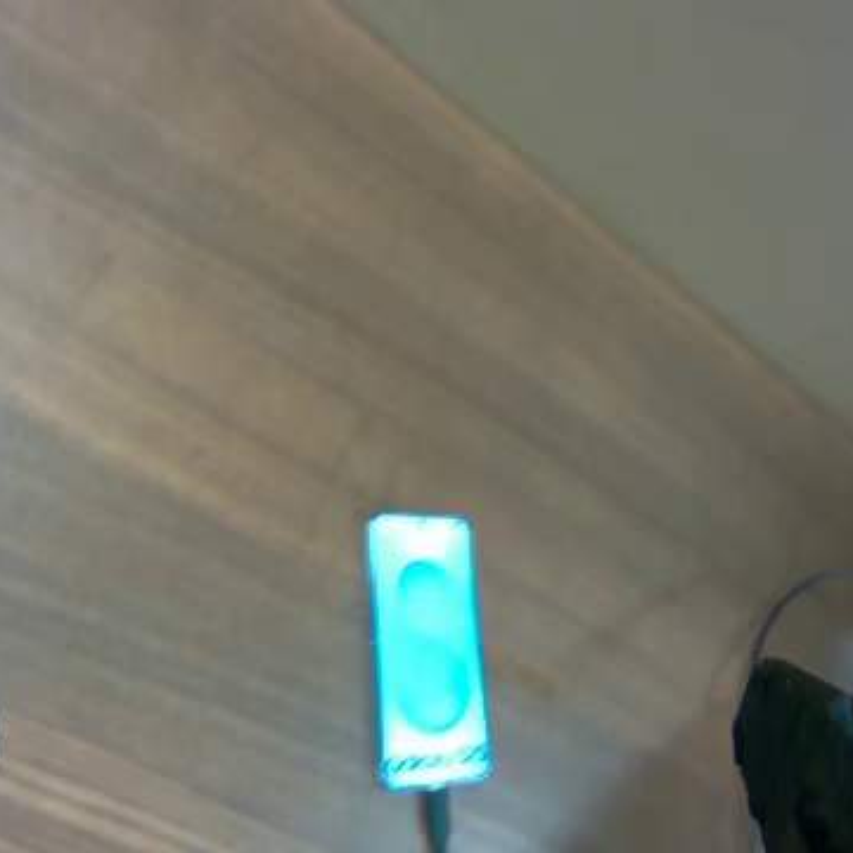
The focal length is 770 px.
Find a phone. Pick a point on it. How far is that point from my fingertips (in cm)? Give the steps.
Where the fingertips would meet: pixel (363, 699), depth ~ 9.5 cm
Phone: pixel (420, 546), depth ~ 43.8 cm
Ahead = object depth - fingertip depth = 43.8 - 9.5 = 34.3 cm
Right of the fingertips ~ 2.9 cm
Down from the fingertips ~ 3.3 cm
Distance = sqrt(ahead**2 + right**2 + down**2) = sqrt(34.3**2 + 2.9**2 + 3.3**2) = 34.6 cm
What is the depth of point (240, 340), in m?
0.429
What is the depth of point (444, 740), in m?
0.412
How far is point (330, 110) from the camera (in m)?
0.517
